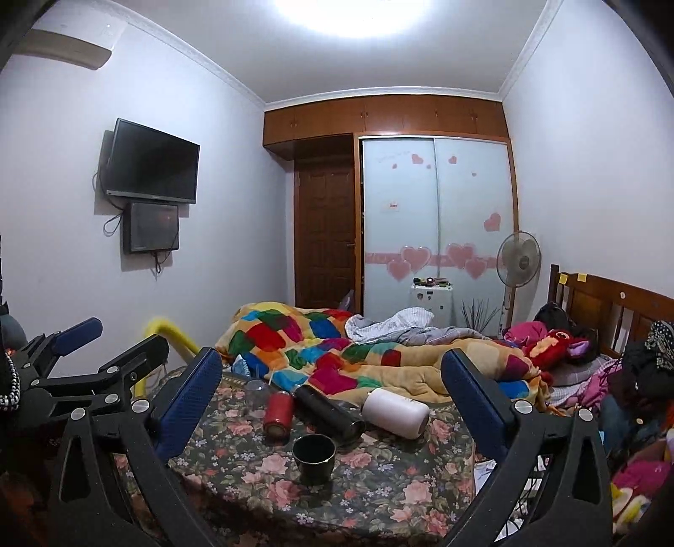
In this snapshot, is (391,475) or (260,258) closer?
(391,475)

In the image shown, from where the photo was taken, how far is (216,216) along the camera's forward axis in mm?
1945

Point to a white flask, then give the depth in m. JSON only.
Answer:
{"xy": [396, 412], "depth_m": 0.468}

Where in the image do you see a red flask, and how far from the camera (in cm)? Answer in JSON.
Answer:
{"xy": [278, 415], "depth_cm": 49.5}

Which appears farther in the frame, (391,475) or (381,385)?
(381,385)

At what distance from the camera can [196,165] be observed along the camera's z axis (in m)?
1.544

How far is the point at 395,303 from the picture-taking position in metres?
2.393

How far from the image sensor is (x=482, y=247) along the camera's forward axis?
2.081 meters

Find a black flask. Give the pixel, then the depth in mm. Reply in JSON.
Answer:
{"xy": [329, 415], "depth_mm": 497}

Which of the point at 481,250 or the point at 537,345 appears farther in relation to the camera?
the point at 481,250

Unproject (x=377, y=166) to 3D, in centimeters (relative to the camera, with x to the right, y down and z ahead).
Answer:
(45.9, -105.5, 227.8)

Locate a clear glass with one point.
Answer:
(257, 394)

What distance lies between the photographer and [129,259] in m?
1.168

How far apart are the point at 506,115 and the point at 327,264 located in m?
2.690

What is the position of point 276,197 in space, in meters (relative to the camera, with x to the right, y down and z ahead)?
(-0.612, -0.953, 2.929)

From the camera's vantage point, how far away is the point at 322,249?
314.2cm

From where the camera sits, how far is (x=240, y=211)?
7.430 ft

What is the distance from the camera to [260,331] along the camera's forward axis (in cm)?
109.1

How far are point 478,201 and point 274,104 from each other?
7.706ft

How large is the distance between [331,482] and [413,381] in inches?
20.50

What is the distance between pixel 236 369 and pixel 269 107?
8.974 ft
